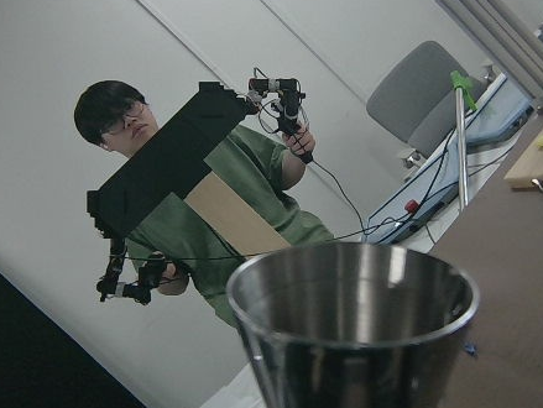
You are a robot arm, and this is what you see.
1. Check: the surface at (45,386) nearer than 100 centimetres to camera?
no
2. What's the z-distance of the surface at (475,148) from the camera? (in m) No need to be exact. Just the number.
1.23
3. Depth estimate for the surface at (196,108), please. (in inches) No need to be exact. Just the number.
52
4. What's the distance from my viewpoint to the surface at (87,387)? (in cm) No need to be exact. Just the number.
237
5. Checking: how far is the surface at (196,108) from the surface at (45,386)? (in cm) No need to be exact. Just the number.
156
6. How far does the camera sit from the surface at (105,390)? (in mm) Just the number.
2384
